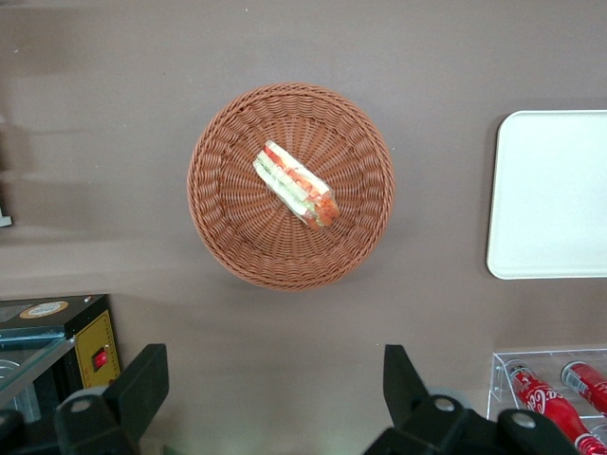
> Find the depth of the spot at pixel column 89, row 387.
~0.530 m.
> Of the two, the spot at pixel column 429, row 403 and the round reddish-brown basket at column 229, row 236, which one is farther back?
The round reddish-brown basket at column 229, row 236.
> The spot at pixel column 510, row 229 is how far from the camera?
~0.593 m.
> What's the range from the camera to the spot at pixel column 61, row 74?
~0.536 m.
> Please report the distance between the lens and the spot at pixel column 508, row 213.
~0.587 m.
